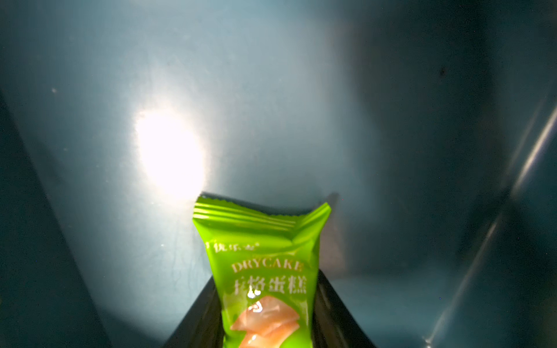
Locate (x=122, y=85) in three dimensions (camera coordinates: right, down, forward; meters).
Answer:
(-0.049, -0.027, 0.065)

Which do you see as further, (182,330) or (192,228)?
(192,228)

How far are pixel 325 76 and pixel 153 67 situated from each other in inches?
2.20

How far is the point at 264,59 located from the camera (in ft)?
0.204

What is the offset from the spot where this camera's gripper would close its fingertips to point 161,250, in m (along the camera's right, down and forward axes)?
(-0.055, -0.014, 0.002)

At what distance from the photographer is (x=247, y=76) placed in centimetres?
6.4

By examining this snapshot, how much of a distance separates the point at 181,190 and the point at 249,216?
3.0cm

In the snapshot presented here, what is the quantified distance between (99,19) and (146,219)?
2.73 inches

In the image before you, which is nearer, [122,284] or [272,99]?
[272,99]

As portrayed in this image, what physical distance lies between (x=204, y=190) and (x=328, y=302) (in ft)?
0.213

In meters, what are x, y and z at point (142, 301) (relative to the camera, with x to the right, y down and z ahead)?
(-0.075, 0.070, 0.113)

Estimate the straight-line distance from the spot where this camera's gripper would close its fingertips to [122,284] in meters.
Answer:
0.083

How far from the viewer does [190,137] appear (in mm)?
72

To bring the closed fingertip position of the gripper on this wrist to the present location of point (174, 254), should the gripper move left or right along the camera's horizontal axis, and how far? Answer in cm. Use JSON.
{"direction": "left", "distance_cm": 5.0}

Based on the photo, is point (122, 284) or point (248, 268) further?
point (122, 284)

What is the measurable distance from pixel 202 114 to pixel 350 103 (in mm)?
52

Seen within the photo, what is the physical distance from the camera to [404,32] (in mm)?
62

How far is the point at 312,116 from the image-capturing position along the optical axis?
0.231 ft

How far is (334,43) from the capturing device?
0.061 m

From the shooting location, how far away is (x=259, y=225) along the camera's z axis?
0.270 ft

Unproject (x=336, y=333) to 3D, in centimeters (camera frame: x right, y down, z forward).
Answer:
(2.2, 5.0, 6.5)

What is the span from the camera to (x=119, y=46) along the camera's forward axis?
60 mm

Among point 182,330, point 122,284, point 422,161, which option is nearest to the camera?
point 182,330

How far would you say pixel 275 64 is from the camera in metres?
0.063

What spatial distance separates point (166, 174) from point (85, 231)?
4.9 centimetres

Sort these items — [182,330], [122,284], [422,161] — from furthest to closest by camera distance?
1. [122,284]
2. [422,161]
3. [182,330]
